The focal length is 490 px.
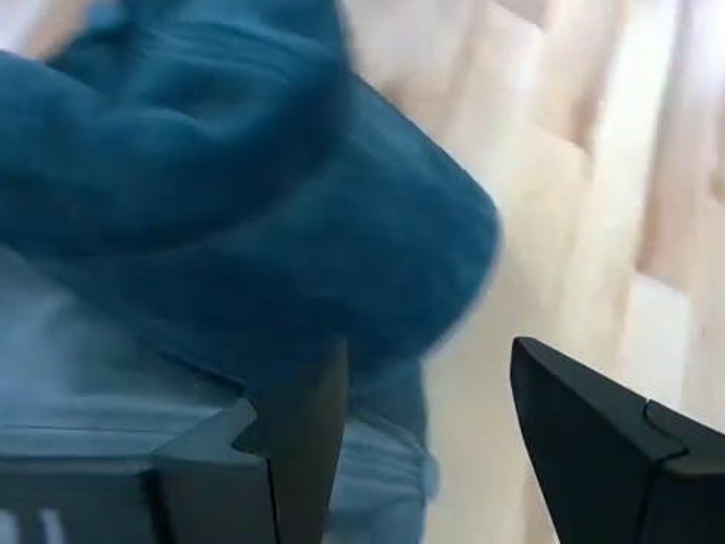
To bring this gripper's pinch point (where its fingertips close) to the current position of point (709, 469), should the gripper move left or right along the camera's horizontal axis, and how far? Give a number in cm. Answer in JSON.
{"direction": "right", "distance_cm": 2.1}

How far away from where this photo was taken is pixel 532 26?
28.4 cm

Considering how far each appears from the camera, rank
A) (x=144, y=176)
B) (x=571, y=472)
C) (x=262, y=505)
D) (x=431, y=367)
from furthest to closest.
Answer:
(x=431, y=367) → (x=144, y=176) → (x=571, y=472) → (x=262, y=505)

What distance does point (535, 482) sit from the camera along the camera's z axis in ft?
0.73

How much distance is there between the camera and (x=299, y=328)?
161 mm

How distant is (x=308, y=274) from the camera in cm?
15.8

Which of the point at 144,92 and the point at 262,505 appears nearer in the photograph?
the point at 262,505

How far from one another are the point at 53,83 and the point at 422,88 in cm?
16.9

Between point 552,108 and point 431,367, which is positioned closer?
point 431,367

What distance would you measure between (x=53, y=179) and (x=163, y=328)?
5.1cm

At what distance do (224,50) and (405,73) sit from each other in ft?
0.41

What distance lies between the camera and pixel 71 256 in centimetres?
14.1

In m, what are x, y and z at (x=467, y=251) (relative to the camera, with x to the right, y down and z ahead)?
(0.039, -0.008, 0.179)

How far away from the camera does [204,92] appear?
14.9 cm

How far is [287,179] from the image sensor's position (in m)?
0.15

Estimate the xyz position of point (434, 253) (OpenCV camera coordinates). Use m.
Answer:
(0.026, -0.007, 0.173)

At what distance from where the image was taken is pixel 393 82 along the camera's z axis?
0.25m

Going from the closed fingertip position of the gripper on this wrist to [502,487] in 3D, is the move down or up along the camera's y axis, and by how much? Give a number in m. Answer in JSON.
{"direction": "down", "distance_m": 0.079}

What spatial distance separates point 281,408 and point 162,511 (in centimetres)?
3.4

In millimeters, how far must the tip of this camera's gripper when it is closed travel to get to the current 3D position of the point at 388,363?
67

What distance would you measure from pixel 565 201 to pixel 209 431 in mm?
246

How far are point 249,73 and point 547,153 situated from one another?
181 mm

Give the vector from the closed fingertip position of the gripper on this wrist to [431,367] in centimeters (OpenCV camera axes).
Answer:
(1.4, 2.4, 11.4)

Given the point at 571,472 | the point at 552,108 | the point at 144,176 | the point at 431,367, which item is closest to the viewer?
the point at 571,472

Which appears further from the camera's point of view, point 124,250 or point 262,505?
point 124,250

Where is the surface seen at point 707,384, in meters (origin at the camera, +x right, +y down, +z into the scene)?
(0.195, 0.063, 0.261)

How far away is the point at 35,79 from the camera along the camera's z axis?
142 mm
